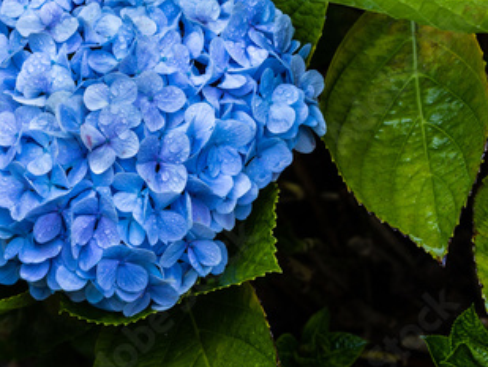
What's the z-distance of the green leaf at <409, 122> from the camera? About 0.518 meters
